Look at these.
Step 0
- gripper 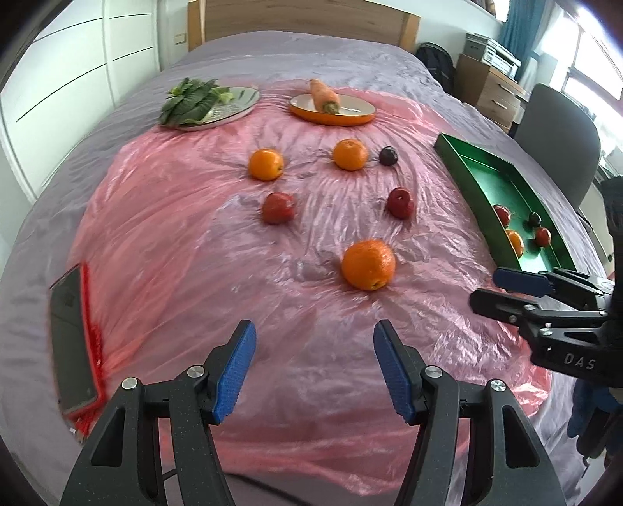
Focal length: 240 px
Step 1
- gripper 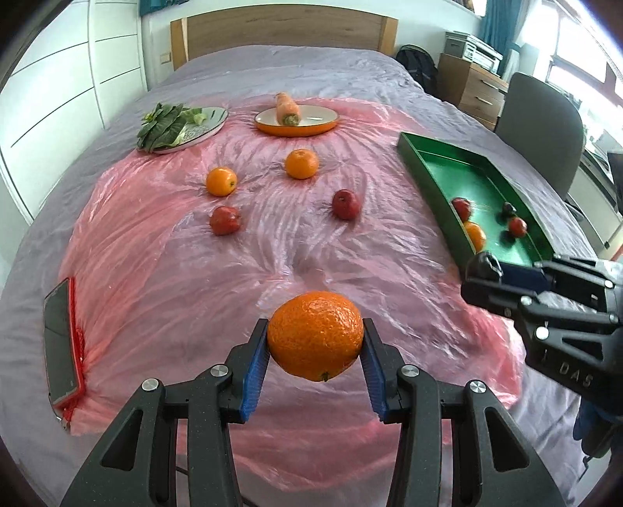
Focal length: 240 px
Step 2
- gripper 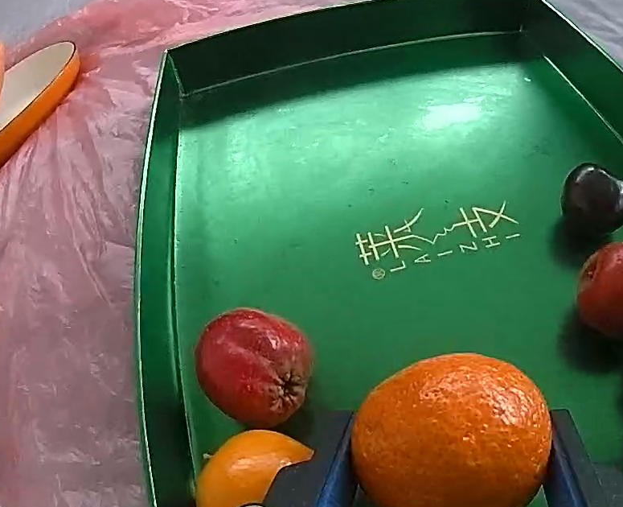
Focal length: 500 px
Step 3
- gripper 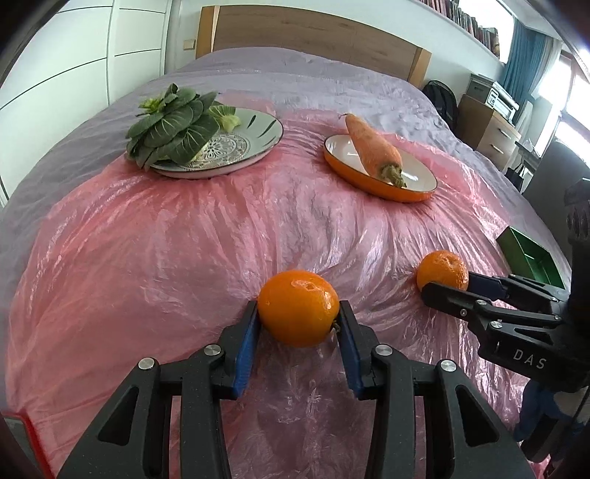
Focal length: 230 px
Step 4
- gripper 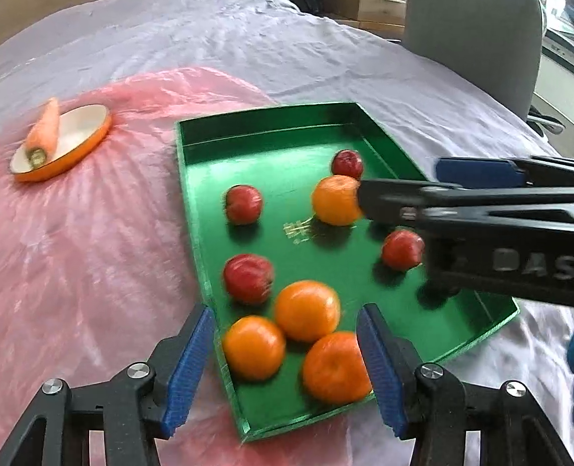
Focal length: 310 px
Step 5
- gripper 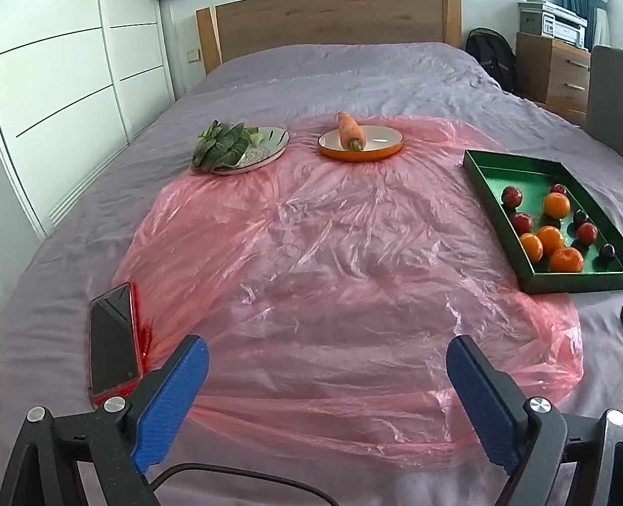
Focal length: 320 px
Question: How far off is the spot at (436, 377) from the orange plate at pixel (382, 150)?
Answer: Approximately 42.1 cm

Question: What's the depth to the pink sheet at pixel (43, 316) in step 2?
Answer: Approximately 19.1 cm

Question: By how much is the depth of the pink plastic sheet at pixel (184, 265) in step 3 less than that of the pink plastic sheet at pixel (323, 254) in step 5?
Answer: 23.7 cm

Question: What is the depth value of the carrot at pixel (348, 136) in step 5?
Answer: Approximately 55.2 cm

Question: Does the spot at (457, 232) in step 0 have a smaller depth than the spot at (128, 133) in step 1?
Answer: Yes

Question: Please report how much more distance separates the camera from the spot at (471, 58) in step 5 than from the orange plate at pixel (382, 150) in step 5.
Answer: Approximately 74.7 cm

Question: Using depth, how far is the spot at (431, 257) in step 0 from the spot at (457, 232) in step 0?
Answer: Approximately 6.3 cm

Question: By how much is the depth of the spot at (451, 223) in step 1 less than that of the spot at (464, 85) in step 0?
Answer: 92.2 cm

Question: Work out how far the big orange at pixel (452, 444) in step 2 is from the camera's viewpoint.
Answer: Approximately 8.5 cm

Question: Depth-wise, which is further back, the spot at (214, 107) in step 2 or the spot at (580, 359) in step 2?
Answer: The spot at (214, 107) in step 2

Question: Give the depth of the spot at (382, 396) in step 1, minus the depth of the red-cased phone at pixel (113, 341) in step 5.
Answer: -23.2 cm

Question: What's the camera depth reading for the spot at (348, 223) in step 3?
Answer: Approximately 19.2 cm

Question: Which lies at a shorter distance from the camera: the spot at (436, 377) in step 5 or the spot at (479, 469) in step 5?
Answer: The spot at (479, 469) in step 5

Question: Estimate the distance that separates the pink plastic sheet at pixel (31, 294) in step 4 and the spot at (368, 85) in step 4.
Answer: Approximately 53.8 cm

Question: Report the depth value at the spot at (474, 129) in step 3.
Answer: Approximately 112.1 cm

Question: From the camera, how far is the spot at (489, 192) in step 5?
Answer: Approximately 38.7 cm

